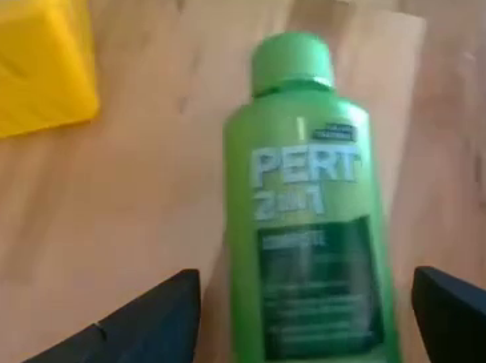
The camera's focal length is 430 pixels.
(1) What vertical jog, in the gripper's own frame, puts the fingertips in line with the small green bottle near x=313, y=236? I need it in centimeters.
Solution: up: 2.0 cm
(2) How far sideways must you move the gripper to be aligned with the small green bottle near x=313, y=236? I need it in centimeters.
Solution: left: 0.2 cm
